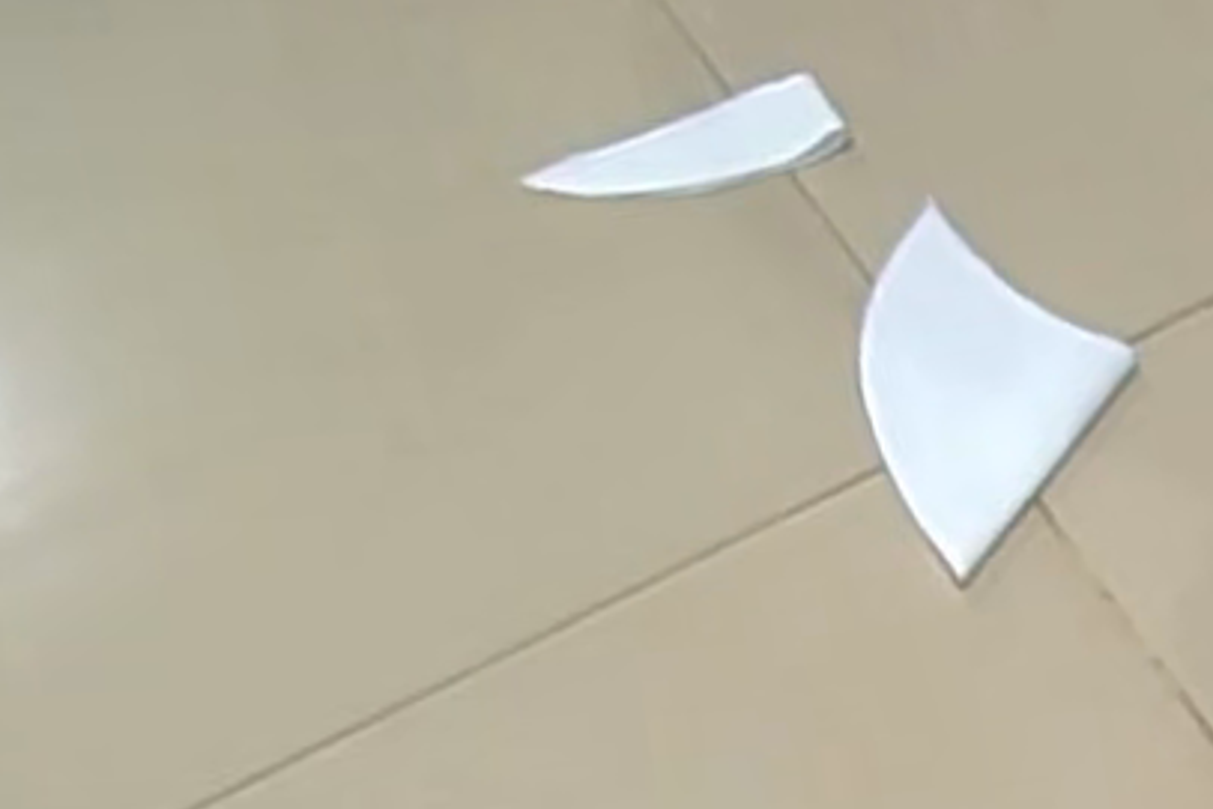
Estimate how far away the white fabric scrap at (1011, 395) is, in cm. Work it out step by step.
Opposite edges: (1119, 340), (946, 571)
Real size ≈ 7.4 cm
Size in the image = √((1119 − 946)² + (571 − 340)²) = 289 px
Focal length ≈ 2110 px
Depth = focal length × real size ÷ size in the image = 2110 × 7.4 ÷ 289 = 54.0 cm
